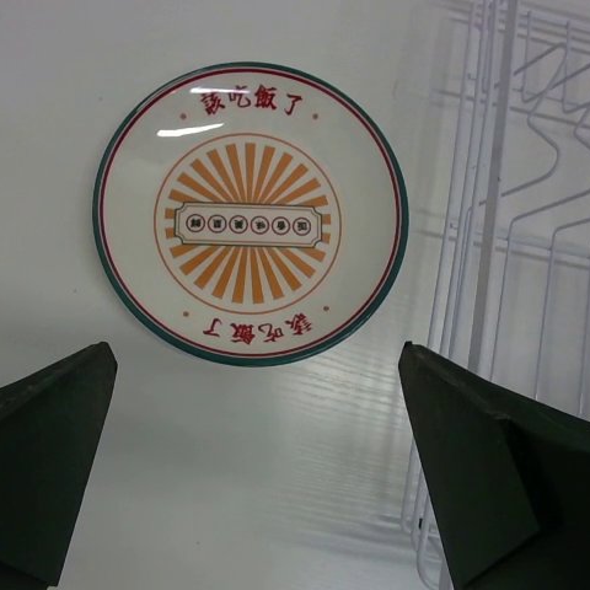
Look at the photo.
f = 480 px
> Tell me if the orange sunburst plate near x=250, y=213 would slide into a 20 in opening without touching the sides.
yes
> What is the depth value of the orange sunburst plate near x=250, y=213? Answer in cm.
32.0 cm
